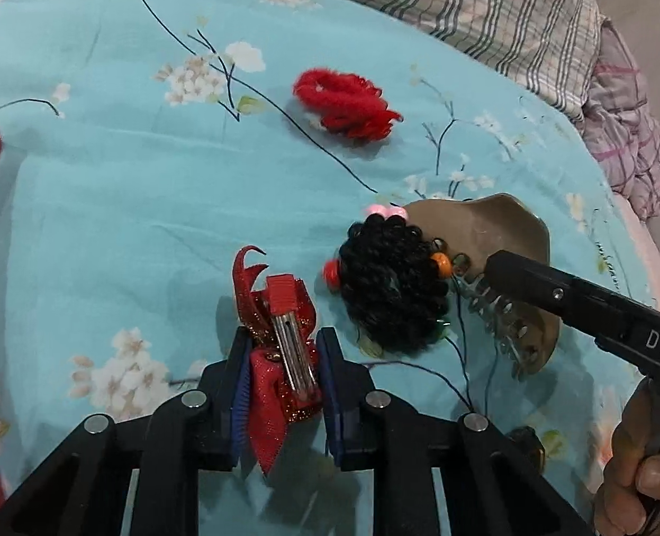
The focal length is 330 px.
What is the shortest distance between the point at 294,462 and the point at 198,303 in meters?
0.078

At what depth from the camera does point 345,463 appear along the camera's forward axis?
70 millimetres

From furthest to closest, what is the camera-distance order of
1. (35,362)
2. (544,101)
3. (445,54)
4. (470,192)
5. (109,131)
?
1. (544,101)
2. (445,54)
3. (470,192)
4. (109,131)
5. (35,362)

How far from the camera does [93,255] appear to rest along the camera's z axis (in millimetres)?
112

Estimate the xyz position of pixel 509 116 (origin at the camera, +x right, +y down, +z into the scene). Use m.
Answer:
(0.204, -0.161, 0.294)

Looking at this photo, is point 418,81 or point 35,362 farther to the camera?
point 418,81

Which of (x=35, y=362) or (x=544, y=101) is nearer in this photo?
(x=35, y=362)

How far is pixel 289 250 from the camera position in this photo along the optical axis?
0.159 meters

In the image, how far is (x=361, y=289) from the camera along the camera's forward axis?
0.470 ft

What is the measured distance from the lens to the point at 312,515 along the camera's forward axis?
0.107 m

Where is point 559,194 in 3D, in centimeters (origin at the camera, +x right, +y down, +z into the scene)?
(23.9, -6.9, 26.9)

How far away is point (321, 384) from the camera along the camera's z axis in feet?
0.331

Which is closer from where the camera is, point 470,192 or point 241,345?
point 241,345

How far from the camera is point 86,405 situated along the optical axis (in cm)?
8.7

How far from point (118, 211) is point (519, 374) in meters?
0.229

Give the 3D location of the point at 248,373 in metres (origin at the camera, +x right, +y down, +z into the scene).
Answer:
(-0.026, 0.034, 0.099)

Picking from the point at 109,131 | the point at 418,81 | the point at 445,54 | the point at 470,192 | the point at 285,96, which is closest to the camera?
the point at 109,131

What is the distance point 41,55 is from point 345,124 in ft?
0.694

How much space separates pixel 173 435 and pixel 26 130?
178mm

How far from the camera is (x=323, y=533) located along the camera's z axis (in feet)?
0.340

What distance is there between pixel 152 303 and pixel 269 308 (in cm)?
5.0

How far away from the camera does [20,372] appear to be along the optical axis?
3.03 inches

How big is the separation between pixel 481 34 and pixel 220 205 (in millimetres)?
458
